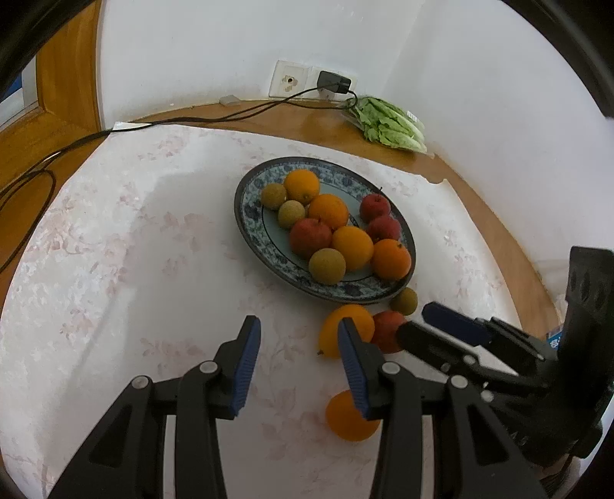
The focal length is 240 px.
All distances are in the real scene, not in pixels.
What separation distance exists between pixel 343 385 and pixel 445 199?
14.69 inches

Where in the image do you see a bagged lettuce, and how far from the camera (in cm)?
(388, 123), 39.8 cm

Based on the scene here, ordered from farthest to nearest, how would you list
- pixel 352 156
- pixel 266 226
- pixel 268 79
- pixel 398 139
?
1. pixel 398 139
2. pixel 268 79
3. pixel 352 156
4. pixel 266 226

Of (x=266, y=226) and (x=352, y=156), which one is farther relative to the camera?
(x=352, y=156)

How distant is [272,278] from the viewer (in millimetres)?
173

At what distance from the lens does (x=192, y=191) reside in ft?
0.652

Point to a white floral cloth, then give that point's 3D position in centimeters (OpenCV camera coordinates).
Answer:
(134, 250), at (-12.4, -1.0, 15.0)

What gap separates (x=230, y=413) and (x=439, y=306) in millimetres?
157

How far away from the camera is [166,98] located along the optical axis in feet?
0.905

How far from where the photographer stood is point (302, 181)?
0.643 ft

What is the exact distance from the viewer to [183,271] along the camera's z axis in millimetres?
154

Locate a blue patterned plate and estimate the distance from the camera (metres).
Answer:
(250, 184), 0.202 metres

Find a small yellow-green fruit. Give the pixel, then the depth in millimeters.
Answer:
(404,301), 176 millimeters

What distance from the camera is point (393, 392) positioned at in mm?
65

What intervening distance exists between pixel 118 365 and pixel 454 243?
38.6 centimetres

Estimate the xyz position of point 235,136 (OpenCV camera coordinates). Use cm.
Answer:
(-8.4, -17.4, 28.4)

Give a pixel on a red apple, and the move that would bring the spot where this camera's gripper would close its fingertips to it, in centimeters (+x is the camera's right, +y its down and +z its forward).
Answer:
[388, 326], offset (6.1, 0.8, 1.4)

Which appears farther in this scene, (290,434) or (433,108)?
(433,108)

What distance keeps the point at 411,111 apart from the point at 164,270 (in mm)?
752

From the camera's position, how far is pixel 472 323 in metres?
0.130

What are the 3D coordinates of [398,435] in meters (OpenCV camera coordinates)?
(0.028, 0.047, 0.046)

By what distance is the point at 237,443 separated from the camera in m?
0.103
